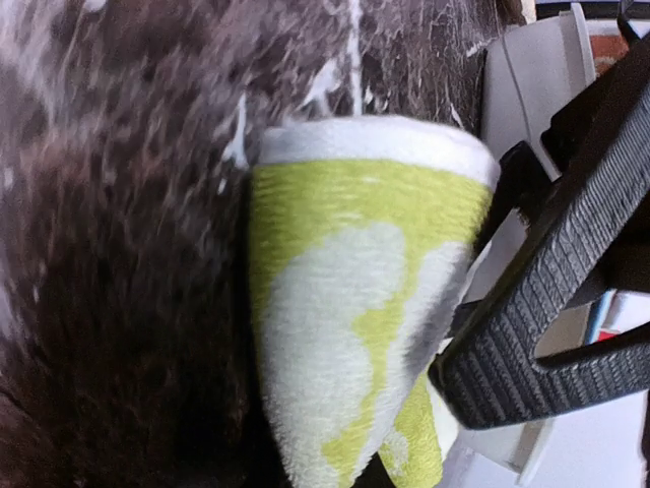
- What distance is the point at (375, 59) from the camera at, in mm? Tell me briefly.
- The z-distance from the camera to the point at (375, 59) is 112 millimetres.
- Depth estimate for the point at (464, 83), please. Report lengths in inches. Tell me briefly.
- Along the camera's viewing axis, the point at (464, 83) is 7 inches out.
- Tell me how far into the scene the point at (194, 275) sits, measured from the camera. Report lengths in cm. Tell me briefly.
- From the lens, the point at (194, 275) is about 7 centimetres away.
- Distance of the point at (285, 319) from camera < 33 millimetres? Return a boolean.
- false
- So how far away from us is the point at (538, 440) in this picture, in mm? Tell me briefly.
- The point at (538, 440) lies at roughly 136 millimetres from the camera.
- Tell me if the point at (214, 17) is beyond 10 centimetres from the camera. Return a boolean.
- false
